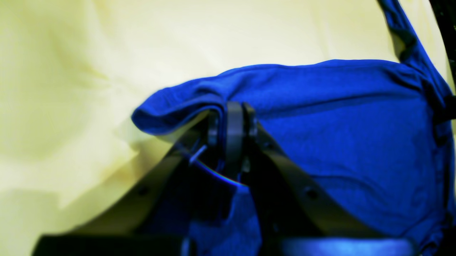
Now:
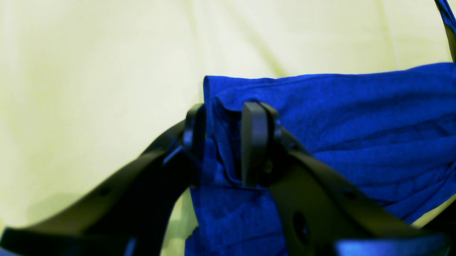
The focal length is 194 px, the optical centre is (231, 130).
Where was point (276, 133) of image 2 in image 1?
on the gripper
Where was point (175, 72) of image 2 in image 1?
out of view
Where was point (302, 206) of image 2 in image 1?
on the gripper
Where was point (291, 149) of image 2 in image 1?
on the gripper
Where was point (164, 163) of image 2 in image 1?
on the gripper
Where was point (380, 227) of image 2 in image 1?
on the gripper
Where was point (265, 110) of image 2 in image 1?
on the gripper
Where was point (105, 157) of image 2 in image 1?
out of view
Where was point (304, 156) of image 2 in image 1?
on the gripper
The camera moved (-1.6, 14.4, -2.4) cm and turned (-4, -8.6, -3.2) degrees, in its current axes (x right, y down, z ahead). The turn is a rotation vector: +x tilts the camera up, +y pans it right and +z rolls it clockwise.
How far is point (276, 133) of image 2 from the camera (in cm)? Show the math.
In image 1: it moves with the camera, so can't triangulate
Depth by eye ≈ 9.0 cm
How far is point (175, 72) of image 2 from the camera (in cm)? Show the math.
In image 1: out of view, so can't triangulate
Depth by eye ≈ 16.9 cm
